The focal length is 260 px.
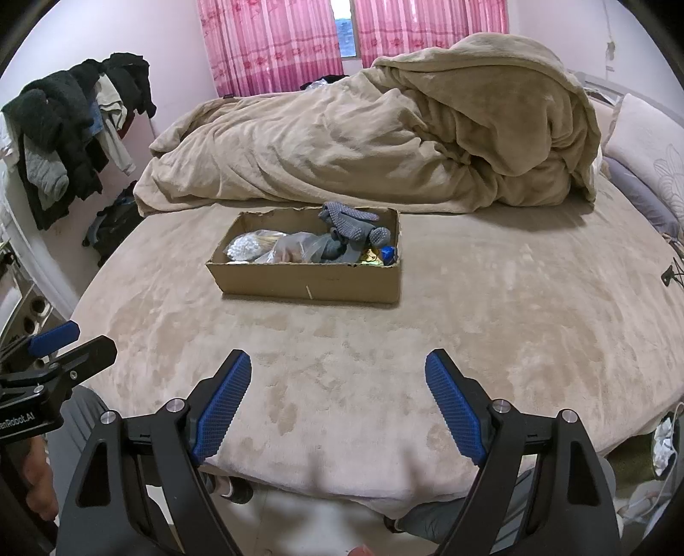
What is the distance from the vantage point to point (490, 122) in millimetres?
325

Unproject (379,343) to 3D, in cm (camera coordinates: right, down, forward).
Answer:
(4.7, 7.1, 29.1)

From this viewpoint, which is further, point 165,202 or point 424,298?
point 165,202

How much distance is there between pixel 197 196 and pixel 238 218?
32.5 centimetres

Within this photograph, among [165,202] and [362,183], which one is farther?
[165,202]

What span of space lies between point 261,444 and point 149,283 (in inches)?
14.65

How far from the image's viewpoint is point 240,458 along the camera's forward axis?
222 mm

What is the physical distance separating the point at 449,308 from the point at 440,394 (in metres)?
0.24

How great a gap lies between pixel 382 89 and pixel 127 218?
1.46 metres

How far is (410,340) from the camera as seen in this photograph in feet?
0.95

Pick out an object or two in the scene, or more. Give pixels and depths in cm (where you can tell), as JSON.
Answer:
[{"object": "crumpled beige duvet", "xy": [385, 146], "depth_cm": 41.0}, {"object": "shallow cardboard box", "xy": [308, 280], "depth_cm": 31.5}, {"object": "rack", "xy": [73, 137]}]

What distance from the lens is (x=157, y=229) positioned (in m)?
0.56

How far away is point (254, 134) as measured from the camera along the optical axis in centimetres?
49.9

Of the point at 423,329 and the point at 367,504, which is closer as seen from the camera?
the point at 367,504

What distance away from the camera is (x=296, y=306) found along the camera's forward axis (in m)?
0.34

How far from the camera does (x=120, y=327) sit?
346 millimetres

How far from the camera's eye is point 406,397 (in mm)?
246

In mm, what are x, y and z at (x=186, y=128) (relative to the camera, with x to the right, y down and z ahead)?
(-457, -458, 599)
